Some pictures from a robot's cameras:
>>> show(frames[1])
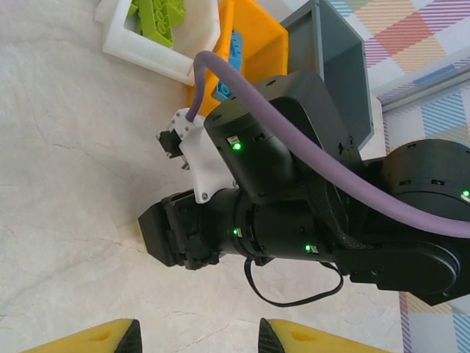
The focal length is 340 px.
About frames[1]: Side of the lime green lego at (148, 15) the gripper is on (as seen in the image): right
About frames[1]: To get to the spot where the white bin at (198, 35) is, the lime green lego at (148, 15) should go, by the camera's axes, 6cm to the right, 1cm down and 2cm forward.
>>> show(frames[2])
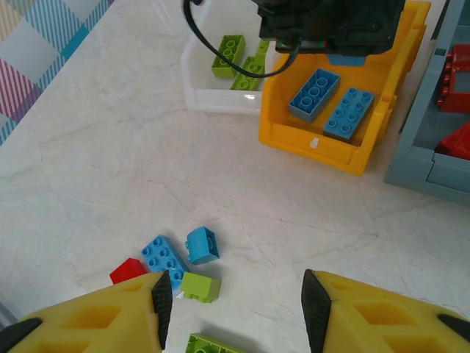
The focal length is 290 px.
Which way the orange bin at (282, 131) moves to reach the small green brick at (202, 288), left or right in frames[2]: left.
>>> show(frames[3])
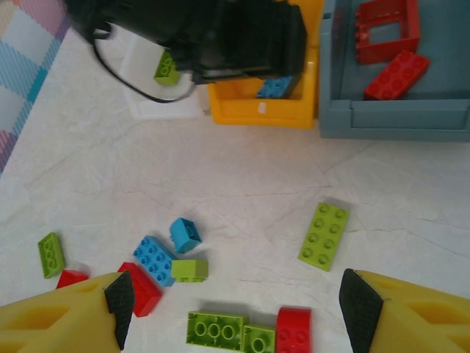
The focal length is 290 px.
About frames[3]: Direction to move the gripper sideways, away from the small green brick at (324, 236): left.
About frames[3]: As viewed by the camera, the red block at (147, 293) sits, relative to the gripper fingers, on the left.
